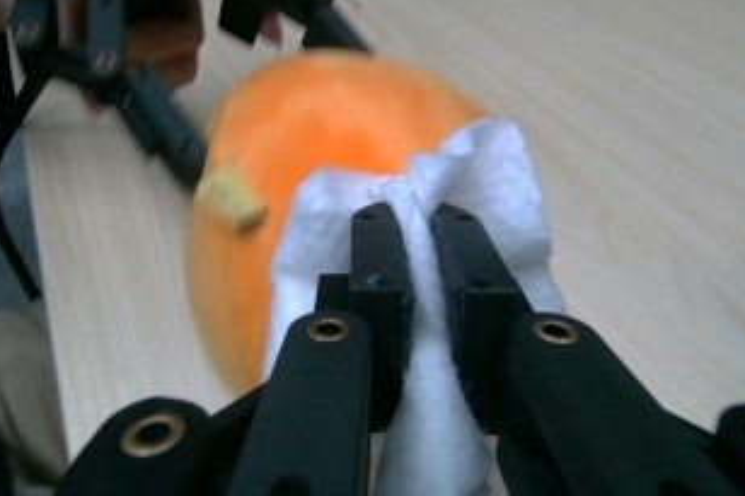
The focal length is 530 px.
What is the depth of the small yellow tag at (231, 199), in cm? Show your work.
Actual size ≈ 1.0 cm
Edge pixels: (215, 216), (246, 185)
Size in pixels = √((246 - 215)² + (216 - 185)²) = 44 px
Depth = focal length × actual size / size in pixels = 530 × 1.0 / 44 = 12.0 cm
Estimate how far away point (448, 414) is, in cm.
7.3
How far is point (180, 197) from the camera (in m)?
0.28
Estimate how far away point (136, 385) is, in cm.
20.6
